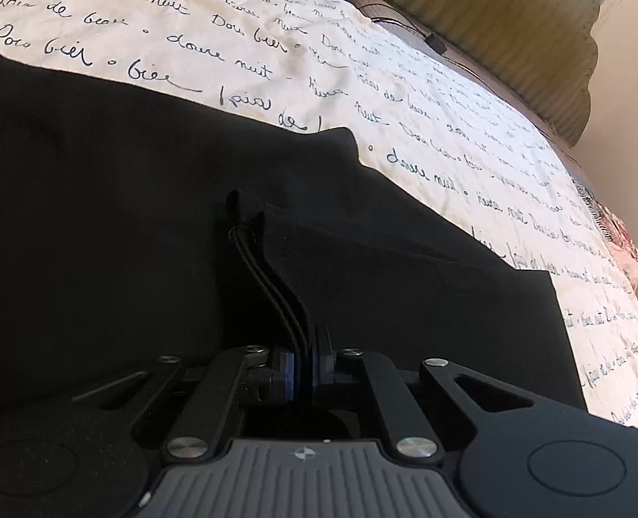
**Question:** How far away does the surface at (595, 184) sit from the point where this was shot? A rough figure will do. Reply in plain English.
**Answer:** Its depth is about 1.9 m.

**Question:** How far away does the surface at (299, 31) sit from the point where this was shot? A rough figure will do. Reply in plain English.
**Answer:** Its depth is about 0.4 m.

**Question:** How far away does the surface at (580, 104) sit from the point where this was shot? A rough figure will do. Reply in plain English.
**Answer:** Its depth is about 1.7 m.

